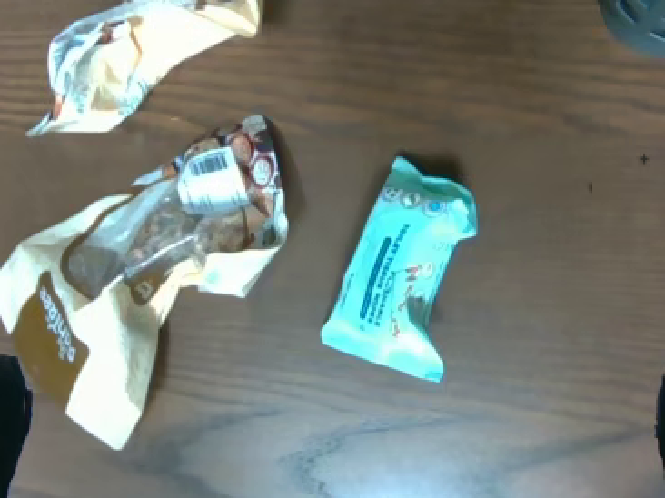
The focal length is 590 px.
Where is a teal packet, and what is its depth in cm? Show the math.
Pixel: (424, 219)
Edges: (378, 362), (452, 182)
Apparent span = sqrt((452 - 378)^2 + (362 - 182)^2) = 195 px
Actual span: about 11.2 cm
Depth = focal length * actual span / apparent span = 590 * 11.2 / 195 = 33.9 cm
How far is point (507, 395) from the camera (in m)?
0.358
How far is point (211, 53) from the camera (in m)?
0.424
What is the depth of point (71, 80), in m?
0.374
